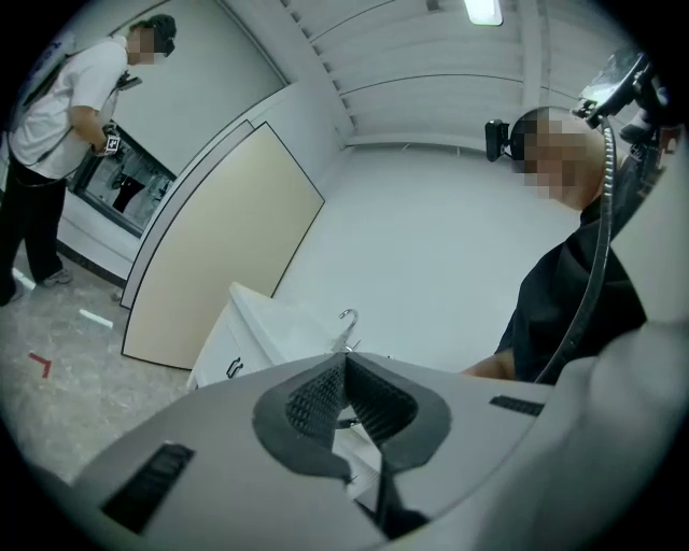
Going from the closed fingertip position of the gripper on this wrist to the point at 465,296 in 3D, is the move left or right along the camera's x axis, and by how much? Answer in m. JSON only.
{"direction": "right", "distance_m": 0.656}

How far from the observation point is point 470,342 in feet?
2.20

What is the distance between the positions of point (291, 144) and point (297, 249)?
3.927ft

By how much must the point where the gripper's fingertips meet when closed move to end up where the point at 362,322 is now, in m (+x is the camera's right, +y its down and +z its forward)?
(0.093, 0.243, 0.854)

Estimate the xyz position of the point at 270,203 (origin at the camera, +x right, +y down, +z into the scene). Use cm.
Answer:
(-60.4, -56.7, 117.9)

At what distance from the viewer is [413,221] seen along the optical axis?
1119 millimetres

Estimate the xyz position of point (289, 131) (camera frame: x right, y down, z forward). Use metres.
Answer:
(-0.614, -1.545, 1.367)

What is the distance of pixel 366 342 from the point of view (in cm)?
90.0

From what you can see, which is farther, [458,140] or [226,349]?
[458,140]

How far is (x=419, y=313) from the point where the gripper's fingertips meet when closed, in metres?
0.86

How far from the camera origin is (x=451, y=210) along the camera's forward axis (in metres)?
1.02

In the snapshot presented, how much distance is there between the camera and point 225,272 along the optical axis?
993mm

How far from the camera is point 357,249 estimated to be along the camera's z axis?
1.22 metres

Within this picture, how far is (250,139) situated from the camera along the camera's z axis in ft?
2.89

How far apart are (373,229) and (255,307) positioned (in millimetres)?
979

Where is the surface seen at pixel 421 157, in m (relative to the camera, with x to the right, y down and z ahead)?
(0.798, -1.232, 1.403)

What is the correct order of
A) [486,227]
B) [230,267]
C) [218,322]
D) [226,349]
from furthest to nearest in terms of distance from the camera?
[230,267]
[486,227]
[218,322]
[226,349]

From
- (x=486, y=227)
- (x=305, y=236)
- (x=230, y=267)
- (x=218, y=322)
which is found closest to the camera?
(x=218, y=322)

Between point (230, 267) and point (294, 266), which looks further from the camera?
point (294, 266)

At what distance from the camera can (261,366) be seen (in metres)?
0.54

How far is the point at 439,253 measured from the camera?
3.089 ft

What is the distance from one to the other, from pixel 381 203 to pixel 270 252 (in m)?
1.03

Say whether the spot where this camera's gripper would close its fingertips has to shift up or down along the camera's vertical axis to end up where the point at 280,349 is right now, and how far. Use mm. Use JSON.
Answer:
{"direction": "down", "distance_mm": 206}

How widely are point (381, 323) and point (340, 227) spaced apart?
888 mm

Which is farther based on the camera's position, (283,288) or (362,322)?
(283,288)

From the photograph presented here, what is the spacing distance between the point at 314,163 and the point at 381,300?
6.000ft

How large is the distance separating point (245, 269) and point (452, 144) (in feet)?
7.17
